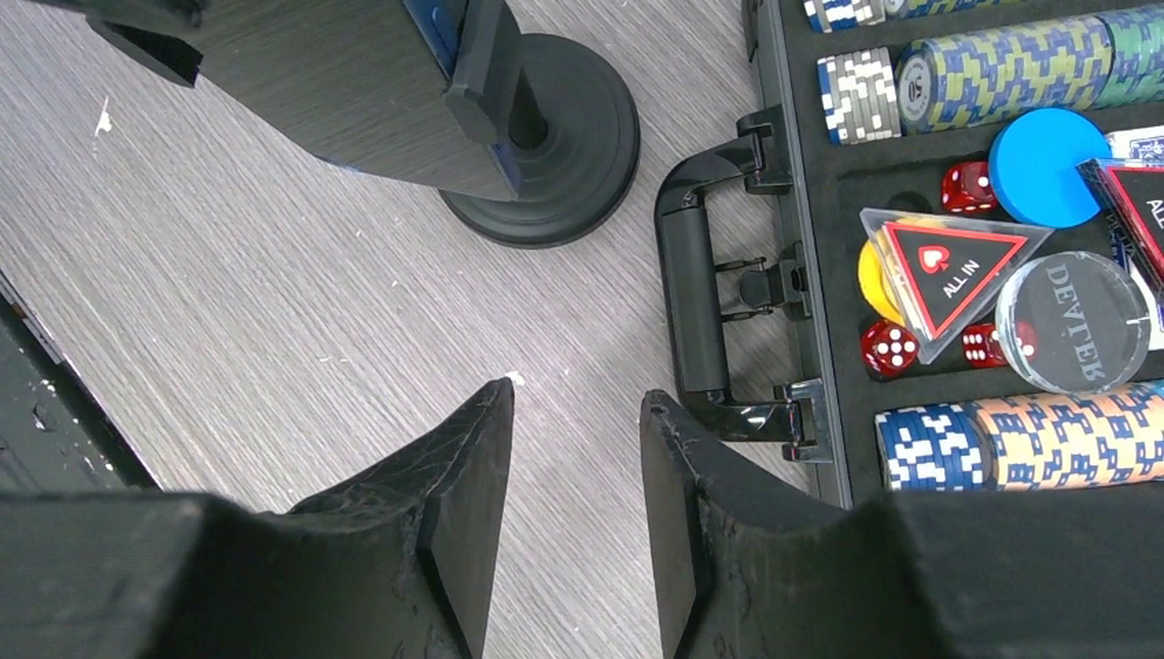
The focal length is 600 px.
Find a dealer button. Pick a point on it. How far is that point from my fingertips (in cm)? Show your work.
Where the fingertips would meet: pixel (572, 398), depth ≈ 14.9 cm
Dealer button: pixel (1078, 323), depth ≈ 23.5 cm
Forward = object depth - fingertip depth = 23.5 - 14.9 = 8.6 cm
Right of the fingertips ≈ 20.0 cm
Down from the fingertips ≈ -2.0 cm
Straight-line distance = √(forward² + right² + down²) = √(8.6² + 20.0² + (-2.0)²) = 21.9 cm
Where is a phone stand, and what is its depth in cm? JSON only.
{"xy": [563, 151], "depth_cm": 29.9}
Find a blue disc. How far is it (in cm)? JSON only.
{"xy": [1050, 165], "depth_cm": 24.1}
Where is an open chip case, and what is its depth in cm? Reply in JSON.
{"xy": [783, 165], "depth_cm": 25.8}
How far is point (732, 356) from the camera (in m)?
0.305
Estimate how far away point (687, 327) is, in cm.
28.7
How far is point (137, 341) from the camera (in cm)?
33.0
